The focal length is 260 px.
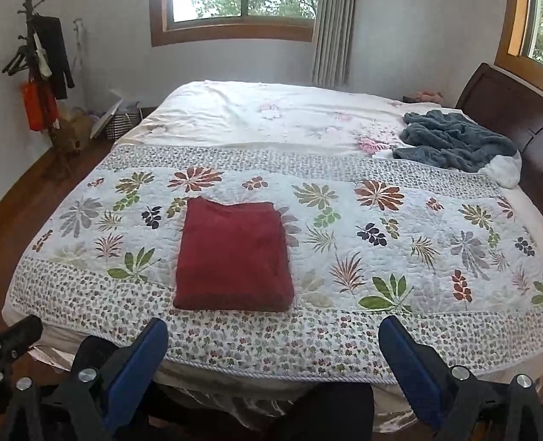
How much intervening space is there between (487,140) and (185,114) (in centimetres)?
152.0

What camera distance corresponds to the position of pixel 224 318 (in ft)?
1.523

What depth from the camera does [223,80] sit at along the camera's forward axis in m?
2.078

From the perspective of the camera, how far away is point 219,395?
46.8 centimetres

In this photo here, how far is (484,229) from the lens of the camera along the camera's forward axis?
0.660 m

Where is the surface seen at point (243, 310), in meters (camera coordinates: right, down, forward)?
(-0.055, 0.172, 0.481)

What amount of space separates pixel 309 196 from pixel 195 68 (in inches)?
77.24

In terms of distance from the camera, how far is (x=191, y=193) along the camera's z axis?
0.733m

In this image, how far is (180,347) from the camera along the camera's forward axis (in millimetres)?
412

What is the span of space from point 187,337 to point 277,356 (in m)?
0.168

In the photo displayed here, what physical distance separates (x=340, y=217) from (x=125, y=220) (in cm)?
58.8

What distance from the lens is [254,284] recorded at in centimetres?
48.8

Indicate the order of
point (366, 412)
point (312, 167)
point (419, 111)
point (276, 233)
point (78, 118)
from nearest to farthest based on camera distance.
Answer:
point (366, 412), point (276, 233), point (312, 167), point (419, 111), point (78, 118)

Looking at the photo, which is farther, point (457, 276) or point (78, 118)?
point (78, 118)

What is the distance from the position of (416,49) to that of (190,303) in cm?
237.6

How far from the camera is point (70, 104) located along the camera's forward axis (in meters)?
1.874

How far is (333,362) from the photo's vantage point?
395 mm

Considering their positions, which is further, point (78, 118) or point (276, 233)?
point (78, 118)

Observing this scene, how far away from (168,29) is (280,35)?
3.232 feet

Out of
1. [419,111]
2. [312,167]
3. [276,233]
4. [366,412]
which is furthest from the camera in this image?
[419,111]

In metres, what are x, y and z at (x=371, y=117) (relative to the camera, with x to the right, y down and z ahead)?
(0.537, -0.569, 1.276)

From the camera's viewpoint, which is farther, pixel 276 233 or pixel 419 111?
pixel 419 111

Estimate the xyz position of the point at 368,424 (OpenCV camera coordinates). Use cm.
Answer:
(16.4, 33.6, 31.8)
